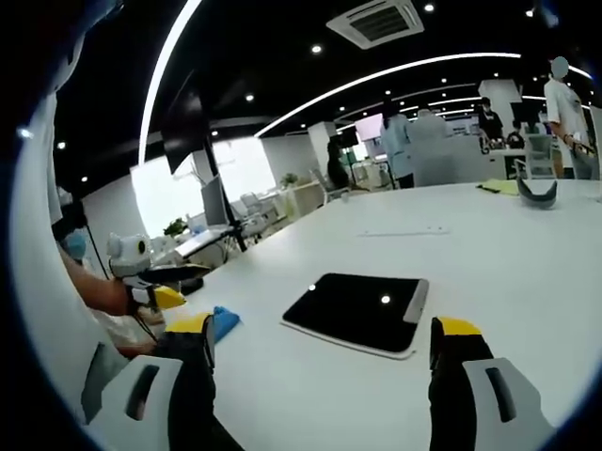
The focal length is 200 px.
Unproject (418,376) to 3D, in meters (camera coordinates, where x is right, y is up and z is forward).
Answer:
(0.115, -0.163, 0.153)

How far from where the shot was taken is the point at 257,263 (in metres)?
0.642

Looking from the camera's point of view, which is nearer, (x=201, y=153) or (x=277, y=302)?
(x=277, y=302)

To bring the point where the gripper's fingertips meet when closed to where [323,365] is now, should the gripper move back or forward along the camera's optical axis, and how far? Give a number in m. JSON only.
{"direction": "forward", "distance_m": 0.087}

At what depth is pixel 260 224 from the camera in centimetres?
355.1

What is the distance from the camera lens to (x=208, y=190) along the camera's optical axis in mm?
919

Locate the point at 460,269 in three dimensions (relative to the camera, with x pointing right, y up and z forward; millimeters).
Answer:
(269, -72, 290)

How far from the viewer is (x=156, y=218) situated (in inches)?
130.36

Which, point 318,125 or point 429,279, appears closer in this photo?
point 429,279

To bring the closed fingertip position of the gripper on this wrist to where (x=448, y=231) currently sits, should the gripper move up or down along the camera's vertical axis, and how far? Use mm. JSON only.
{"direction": "up", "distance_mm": 52}

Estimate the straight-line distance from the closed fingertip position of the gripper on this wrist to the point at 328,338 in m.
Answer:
0.164

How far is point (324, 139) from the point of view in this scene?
18.021ft

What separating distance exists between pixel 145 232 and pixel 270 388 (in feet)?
14.967

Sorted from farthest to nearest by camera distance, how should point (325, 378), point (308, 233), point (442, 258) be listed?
1. point (308, 233)
2. point (442, 258)
3. point (325, 378)

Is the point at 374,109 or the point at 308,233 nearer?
the point at 308,233

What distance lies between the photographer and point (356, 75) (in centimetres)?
313.4

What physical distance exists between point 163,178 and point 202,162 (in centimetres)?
107.5

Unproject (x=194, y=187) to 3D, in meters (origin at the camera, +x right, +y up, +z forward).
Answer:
(-2.809, 1.005, 3.940)

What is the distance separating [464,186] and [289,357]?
39.48 inches

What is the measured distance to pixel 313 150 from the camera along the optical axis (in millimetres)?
6282

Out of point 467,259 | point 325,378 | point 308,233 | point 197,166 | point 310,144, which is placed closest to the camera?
point 325,378

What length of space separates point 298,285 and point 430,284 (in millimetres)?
278

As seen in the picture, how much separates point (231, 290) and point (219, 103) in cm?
398.9

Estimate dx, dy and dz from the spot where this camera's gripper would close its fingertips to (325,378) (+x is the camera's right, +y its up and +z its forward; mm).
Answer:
(3, -127, 67)

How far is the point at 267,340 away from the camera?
0.938 ft

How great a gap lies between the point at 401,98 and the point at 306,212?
4.231m

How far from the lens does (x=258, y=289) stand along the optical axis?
0.466 m
